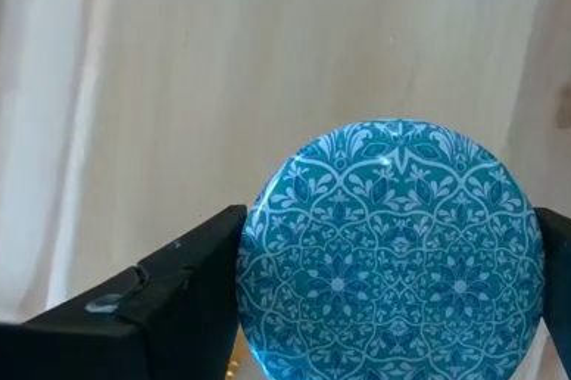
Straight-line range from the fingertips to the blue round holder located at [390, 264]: 2 cm.
